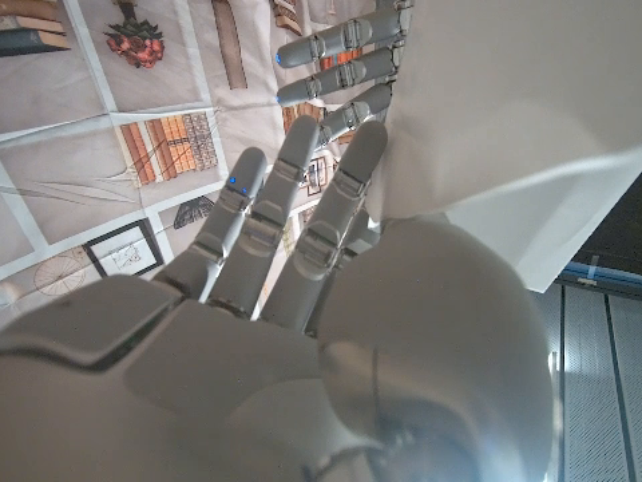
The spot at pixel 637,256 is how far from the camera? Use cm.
around 160.1 centimetres
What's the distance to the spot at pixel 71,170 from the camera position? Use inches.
around 18.3 inches
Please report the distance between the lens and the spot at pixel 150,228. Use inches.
around 22.8 inches
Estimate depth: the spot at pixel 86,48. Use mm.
around 456 millimetres
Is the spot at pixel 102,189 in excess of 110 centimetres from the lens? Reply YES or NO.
NO
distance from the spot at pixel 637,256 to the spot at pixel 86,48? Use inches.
around 91.6 inches
